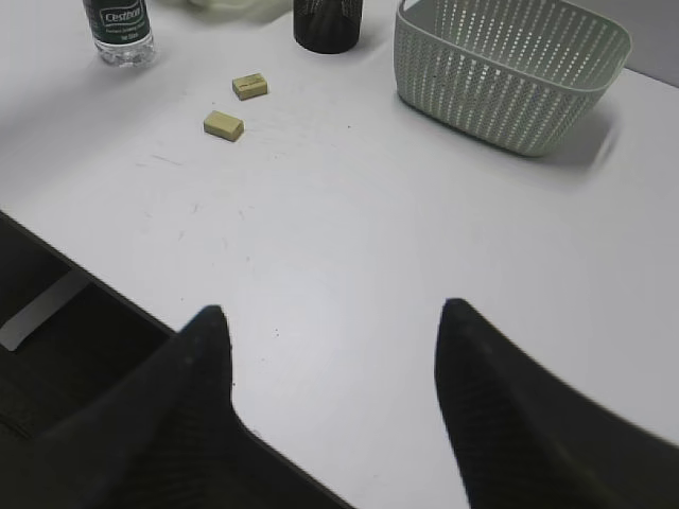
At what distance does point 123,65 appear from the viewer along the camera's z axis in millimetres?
553

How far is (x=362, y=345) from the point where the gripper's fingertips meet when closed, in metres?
0.26

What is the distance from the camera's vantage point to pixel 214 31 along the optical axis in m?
0.61

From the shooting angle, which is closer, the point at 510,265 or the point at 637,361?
the point at 637,361

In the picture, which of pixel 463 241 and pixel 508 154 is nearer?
pixel 463 241

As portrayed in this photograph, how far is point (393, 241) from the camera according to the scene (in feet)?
1.43

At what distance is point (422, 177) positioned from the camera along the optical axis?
1.597 ft

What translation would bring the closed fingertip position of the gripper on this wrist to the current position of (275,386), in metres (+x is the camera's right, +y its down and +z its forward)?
(-0.044, 0.076, 0.230)

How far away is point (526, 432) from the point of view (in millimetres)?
74

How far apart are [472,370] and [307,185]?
0.38m

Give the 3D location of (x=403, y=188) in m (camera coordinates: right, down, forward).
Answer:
(0.056, -0.044, 0.476)

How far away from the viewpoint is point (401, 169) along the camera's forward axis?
19.36 inches

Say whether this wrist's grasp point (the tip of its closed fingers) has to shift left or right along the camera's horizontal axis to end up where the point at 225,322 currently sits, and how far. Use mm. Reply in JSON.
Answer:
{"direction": "left", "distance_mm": 24}

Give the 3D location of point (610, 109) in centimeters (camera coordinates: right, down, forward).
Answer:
(29.3, -13.8, 57.4)

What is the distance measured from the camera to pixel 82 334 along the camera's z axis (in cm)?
112.9

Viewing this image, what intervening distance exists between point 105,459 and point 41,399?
1167 millimetres

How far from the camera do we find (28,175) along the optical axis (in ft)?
1.49

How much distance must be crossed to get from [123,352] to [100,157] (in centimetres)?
75.4

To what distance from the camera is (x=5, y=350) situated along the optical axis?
1.09m

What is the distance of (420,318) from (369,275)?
0.174 feet

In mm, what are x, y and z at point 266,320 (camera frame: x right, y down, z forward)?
(-55, 62, 381)

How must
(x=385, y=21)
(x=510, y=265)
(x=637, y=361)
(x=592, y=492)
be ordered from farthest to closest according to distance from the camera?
(x=385, y=21) > (x=510, y=265) > (x=637, y=361) > (x=592, y=492)

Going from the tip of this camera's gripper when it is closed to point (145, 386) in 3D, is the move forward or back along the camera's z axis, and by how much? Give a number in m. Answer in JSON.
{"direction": "back", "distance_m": 0.038}

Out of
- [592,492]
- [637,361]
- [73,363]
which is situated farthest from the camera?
[73,363]

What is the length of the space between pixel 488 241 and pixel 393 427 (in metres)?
0.18

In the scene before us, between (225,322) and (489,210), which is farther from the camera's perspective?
(489,210)

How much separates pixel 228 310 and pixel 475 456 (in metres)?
0.31
